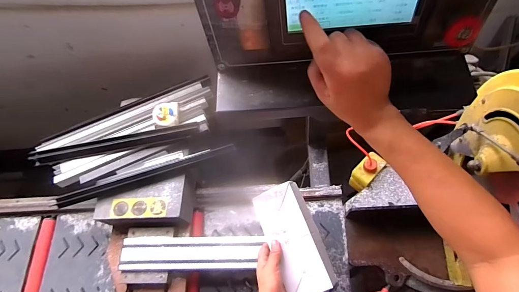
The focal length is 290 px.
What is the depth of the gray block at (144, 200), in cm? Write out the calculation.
Edge pixels: (95, 205), (194, 203)
Real span ~ 26.7 cm
Apparent span = sqrt((194 - 95)**2 + (205 - 203)**2) = 99 px
Distance from the camera = focal length * real span / apparent span = 290 * 26.7 / 99 = 78.2 cm
